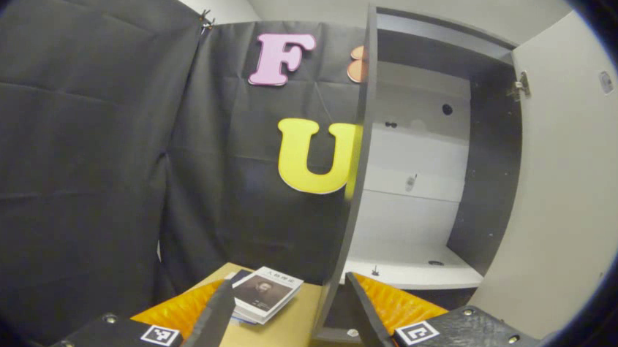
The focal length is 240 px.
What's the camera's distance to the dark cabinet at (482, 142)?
59.4 cm.

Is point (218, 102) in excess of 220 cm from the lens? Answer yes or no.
No.

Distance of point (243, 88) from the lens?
98.0 cm.

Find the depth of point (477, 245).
52.4 cm.

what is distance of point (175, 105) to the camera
95.5 cm.

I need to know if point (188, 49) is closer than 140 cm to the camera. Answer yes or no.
Yes.

